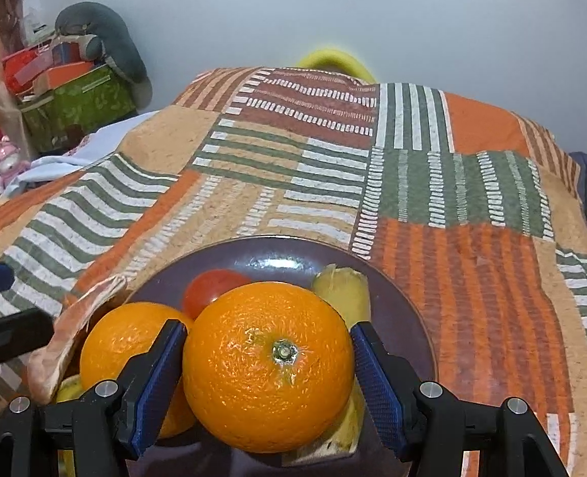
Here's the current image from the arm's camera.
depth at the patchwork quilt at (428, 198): 30.5 centimeters
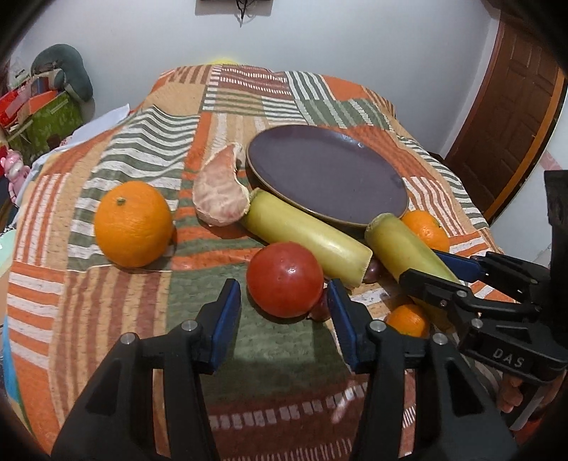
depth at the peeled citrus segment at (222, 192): 16.5 centimeters
